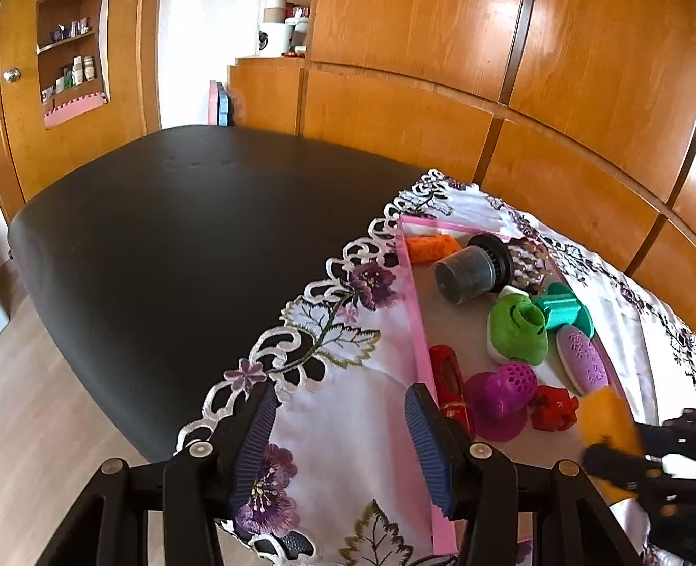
- In this image, which is closer: the wooden cabinet wall at (494, 79) or the spot at (324, 537)?
= spot at (324, 537)
- How much distance separates the camera from the embroidered cloth at (342, 359) in mm? No need to be exact.
= 214
- What distance is the black table at (179, 236) from the camera at in mm? No need to be exact.
= 301
- How far does the camera sit from the spot at (229, 185) in mm? No need to be exact.
= 400
- whats closer to the camera the spot at (443, 284) or the spot at (236, 555)
= spot at (443, 284)
- Give me the depth of the spot at (167, 301). I need it in mm. No need to be exact.
= 234
